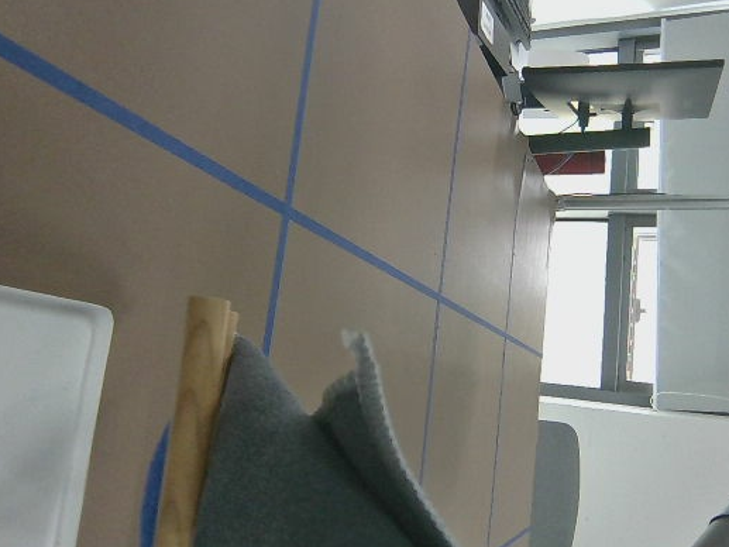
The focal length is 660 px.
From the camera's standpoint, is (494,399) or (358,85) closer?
(358,85)

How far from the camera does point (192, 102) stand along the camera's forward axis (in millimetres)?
422

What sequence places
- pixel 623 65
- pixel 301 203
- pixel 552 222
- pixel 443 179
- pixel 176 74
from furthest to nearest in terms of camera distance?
1. pixel 552 222
2. pixel 623 65
3. pixel 443 179
4. pixel 301 203
5. pixel 176 74

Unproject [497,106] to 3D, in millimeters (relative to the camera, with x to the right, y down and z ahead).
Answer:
(226, -286, 1115)

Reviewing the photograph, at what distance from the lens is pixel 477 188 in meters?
1.022

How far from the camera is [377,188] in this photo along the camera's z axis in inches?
27.03

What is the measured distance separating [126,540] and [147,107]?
254 millimetres

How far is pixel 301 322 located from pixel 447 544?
0.410m

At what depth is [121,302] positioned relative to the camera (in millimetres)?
375

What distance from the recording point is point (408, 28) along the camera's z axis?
74.4 cm

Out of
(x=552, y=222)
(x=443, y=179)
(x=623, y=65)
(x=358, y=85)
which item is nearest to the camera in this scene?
(x=358, y=85)

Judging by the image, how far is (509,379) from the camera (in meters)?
1.277

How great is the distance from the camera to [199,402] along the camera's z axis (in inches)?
9.16

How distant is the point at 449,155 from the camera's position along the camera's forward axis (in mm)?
893

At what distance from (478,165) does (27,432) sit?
82.0 cm

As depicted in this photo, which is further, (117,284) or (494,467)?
(494,467)

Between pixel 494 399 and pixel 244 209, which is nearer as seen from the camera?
pixel 244 209

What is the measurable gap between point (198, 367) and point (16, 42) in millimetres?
192

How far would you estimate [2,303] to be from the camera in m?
0.306

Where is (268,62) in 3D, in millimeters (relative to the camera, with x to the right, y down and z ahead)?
(-72, -159, 497)

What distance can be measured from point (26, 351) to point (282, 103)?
11.01 inches

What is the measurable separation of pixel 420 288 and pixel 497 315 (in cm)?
40.0

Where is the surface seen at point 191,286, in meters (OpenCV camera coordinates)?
(-0.113, 0.009, 0.429)
